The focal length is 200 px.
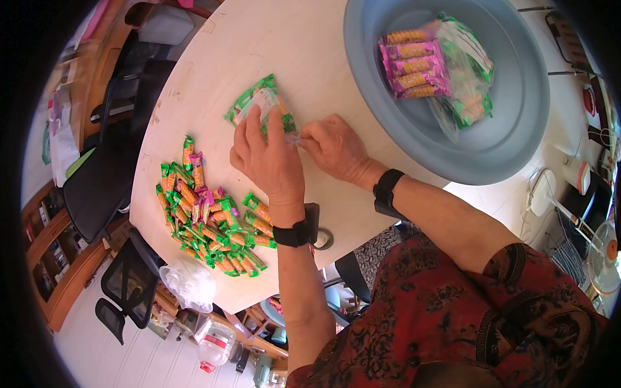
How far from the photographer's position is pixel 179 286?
19.30 inches

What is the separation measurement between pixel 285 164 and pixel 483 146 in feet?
1.063

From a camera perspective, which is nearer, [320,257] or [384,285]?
[384,285]

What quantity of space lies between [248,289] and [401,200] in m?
0.556

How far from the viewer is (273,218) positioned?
0.986ft

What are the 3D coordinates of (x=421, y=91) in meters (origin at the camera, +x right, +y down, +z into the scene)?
(0.165, -0.161, 0.242)

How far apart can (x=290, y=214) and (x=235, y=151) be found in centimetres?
12.0

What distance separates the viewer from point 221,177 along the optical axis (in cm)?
40.9

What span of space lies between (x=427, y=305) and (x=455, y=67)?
1.092 feet

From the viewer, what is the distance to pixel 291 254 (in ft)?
0.962

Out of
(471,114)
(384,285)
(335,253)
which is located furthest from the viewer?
(335,253)

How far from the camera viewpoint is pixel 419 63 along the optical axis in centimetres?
21.1

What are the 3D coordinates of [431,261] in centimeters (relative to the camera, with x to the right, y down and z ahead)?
(19.3, 10.7, 26.4)

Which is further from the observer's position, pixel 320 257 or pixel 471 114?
pixel 320 257

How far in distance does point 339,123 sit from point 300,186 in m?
0.118

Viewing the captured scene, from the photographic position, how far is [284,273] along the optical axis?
0.296 m

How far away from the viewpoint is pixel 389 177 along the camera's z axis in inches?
10.75

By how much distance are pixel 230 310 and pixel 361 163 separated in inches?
28.28

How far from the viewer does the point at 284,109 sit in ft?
0.926

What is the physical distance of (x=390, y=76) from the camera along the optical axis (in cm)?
25.0

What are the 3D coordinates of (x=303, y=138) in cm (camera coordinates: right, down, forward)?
(-1.1, -8.2, 28.6)

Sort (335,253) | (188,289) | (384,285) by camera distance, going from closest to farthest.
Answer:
(384,285) < (335,253) < (188,289)

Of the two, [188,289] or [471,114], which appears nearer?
[471,114]
